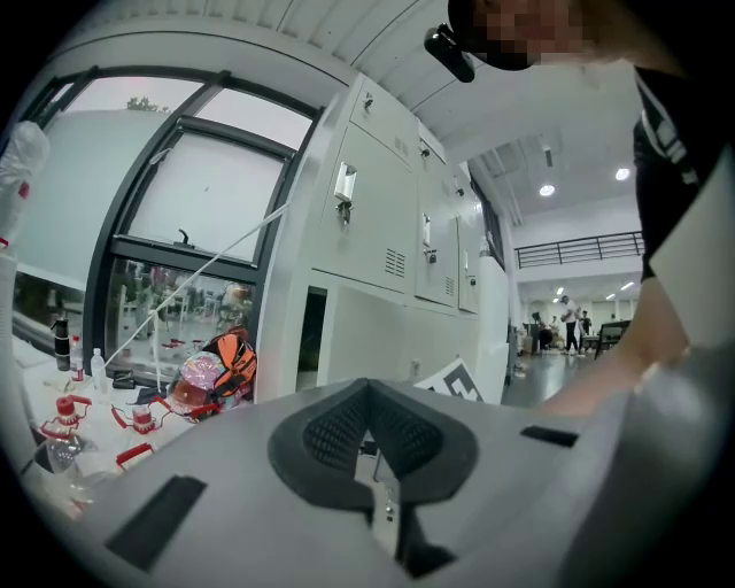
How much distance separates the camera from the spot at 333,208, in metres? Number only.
0.33
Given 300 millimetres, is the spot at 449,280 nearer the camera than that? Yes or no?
No.
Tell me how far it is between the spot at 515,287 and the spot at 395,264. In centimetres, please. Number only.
604
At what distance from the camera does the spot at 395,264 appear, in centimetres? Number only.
43
